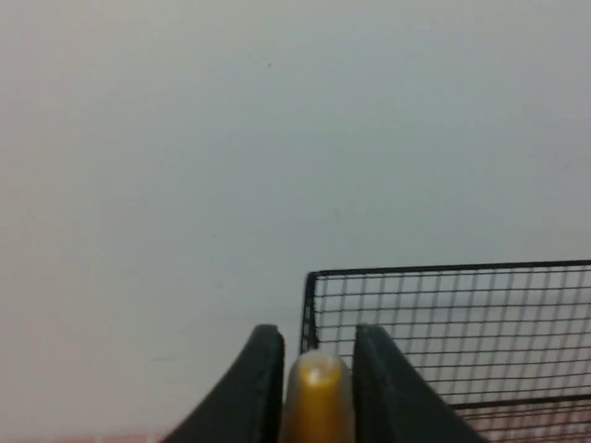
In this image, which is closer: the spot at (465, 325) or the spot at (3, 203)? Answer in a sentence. Between the spot at (465, 325) and the spot at (3, 203), the one closer to the camera is the spot at (3, 203).
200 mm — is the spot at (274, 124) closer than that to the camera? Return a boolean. False
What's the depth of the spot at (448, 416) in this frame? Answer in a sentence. From where the picture was taken, the spot at (448, 416) is about 79 mm away.
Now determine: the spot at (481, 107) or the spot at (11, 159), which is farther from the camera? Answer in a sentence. Comparing the spot at (11, 159) and the spot at (481, 107), the more distant object is the spot at (481, 107).
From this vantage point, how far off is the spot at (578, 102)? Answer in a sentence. The spot at (578, 102) appears at a camera distance of 489 mm.
